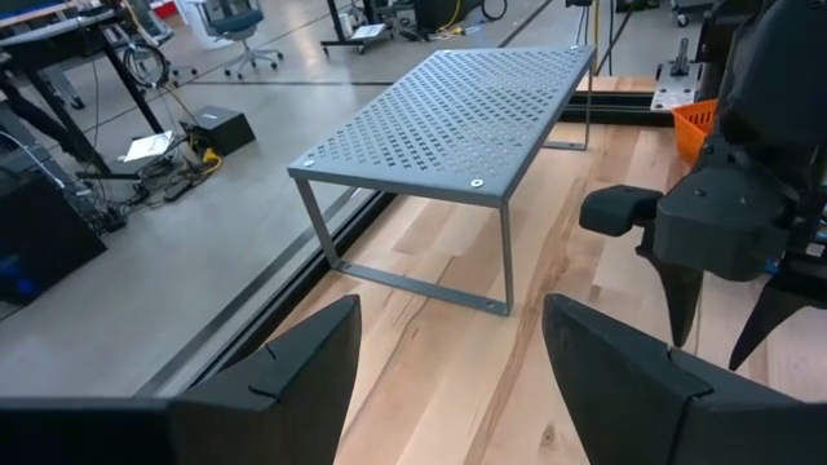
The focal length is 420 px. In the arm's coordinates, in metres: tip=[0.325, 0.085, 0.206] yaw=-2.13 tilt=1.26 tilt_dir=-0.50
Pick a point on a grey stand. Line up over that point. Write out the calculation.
Grey stand: pixel (446, 109)
Going straight down, the gripper lands: below the picture
Error right in the picture ≈ 0.003 m
Error up in the picture ≈ 0.344 m
Picture right, in the arm's axes = (cos(yaw), sin(yaw)) = (cos(-2.13), sin(-2.13)) = (-0.531, -0.848)
Picture up, in the arm's axes = (-sin(yaw), cos(yaw)) = (0.848, -0.531)
Move = error right × picture right + error up × picture up = 0.003 × (-0.531, -0.848) + 0.344 × (0.848, -0.531) = (0.290, -0.185) m
New position = tip + move = (0.325, 0.085) + (0.290, -0.185) = (0.615, -0.100) m
Distance to move = √(0.290² + (-0.185)²) = 0.344 m
Lined up before the move (within 0.02 m)? 0.344 ≥ 0.02, so no
